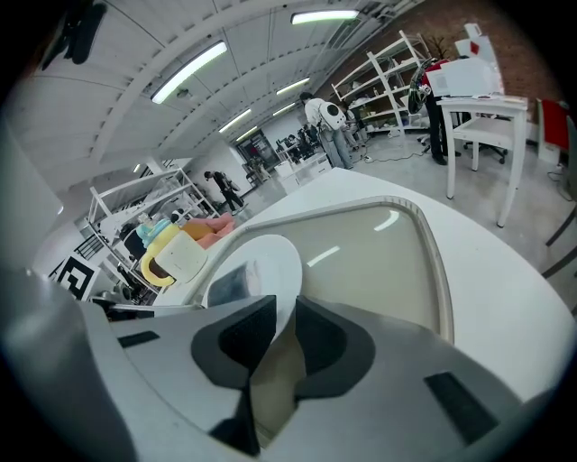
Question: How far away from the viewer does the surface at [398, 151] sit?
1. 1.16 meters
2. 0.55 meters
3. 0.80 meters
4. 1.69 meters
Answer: 4. 1.69 meters

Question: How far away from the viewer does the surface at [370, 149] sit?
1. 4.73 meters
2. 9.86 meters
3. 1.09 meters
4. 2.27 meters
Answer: 4. 2.27 meters

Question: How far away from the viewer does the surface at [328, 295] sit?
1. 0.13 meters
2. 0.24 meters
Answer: 1. 0.13 meters

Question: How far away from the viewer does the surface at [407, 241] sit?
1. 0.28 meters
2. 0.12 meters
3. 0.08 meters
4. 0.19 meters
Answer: 2. 0.12 meters

